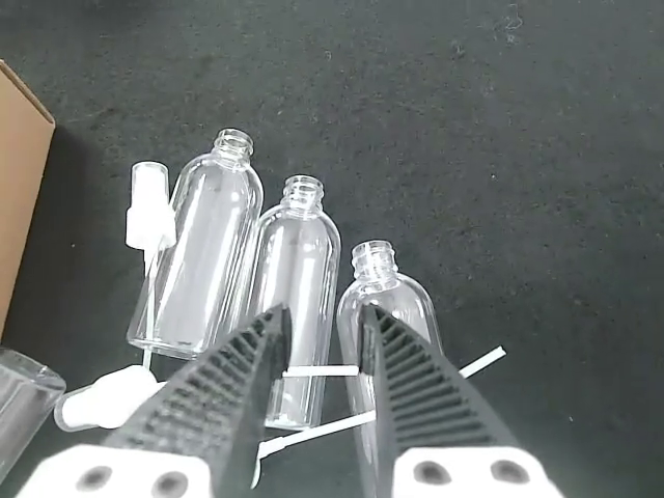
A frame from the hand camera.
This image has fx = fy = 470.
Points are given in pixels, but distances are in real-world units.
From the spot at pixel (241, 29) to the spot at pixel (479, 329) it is 21.3 cm.
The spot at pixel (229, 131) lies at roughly 24.5 cm from the camera.
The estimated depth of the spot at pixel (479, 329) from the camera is 21.0 cm.
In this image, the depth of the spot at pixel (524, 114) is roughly 24.5 cm.
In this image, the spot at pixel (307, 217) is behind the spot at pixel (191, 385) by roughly 10.1 cm.
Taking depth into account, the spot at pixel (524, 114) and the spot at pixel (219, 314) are 18.3 cm apart.
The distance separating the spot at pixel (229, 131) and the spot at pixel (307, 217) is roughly 7.7 cm.
